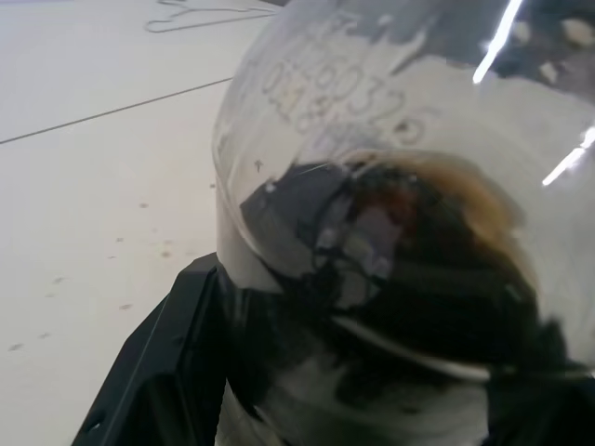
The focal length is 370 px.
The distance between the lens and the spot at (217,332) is 7 centimetres.
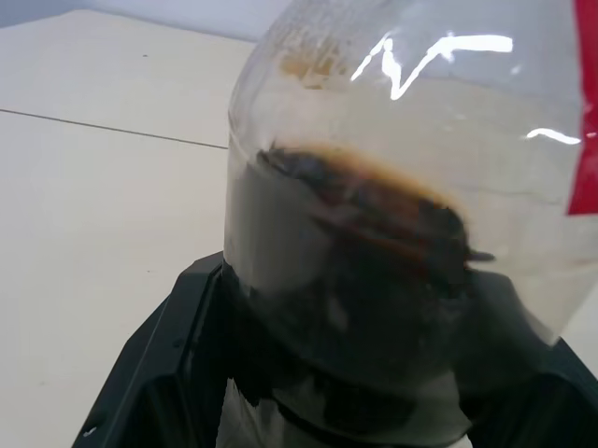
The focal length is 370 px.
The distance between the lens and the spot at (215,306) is 7 centimetres.
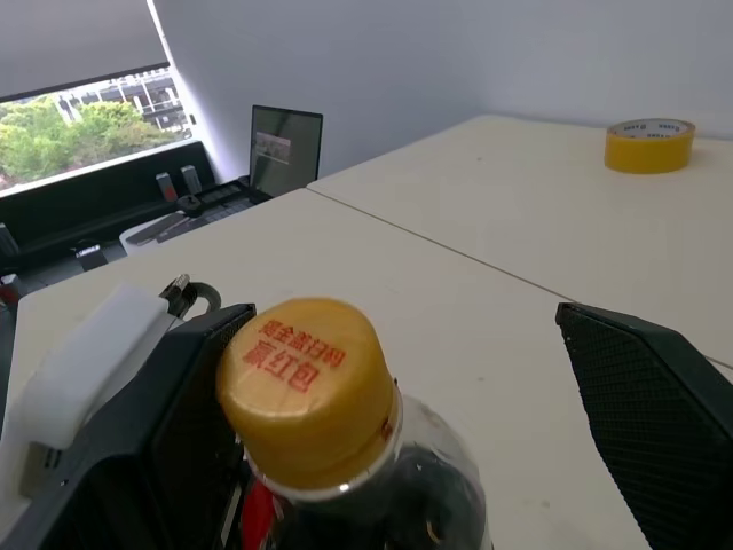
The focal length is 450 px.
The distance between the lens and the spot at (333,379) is 7 centimetres.
